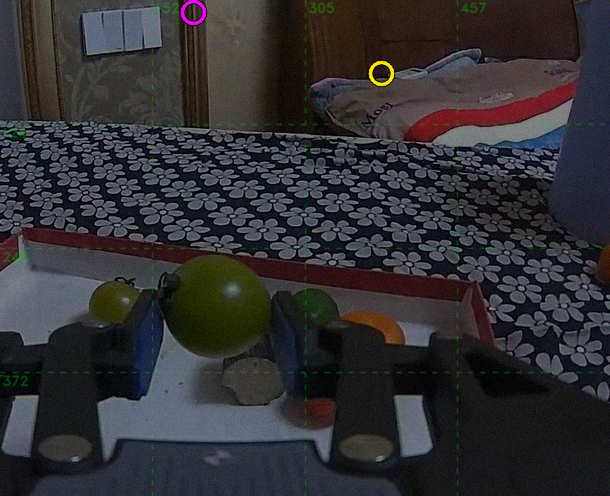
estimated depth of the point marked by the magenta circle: 103 centimeters
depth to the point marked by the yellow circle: 134 centimeters
